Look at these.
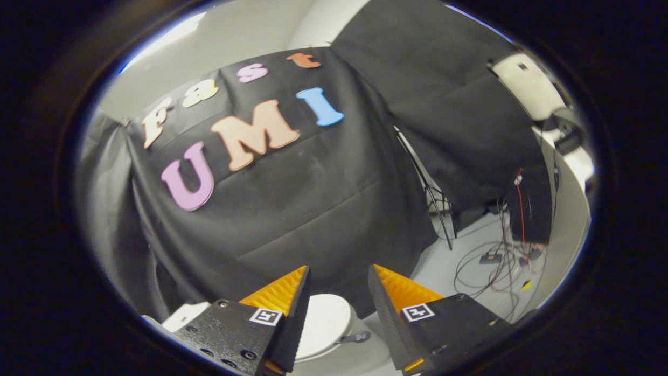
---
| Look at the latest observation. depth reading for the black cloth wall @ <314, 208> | 69.4 centimeters |
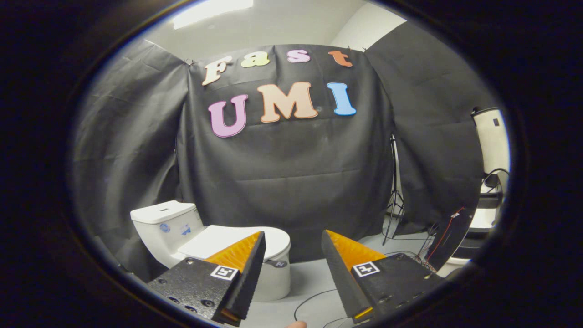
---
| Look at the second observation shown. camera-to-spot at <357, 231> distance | 91.1 centimeters |
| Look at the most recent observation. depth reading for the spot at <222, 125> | 79.0 centimeters |
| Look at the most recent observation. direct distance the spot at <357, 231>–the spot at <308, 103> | 104.8 centimeters |
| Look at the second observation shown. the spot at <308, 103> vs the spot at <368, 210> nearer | the spot at <308, 103> |
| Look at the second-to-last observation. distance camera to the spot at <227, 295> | 53.8 centimeters |
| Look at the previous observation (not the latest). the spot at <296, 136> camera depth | 71.4 centimeters |
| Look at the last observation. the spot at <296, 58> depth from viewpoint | 75.2 centimeters |
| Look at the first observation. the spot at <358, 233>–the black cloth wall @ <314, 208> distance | 22.1 centimeters |
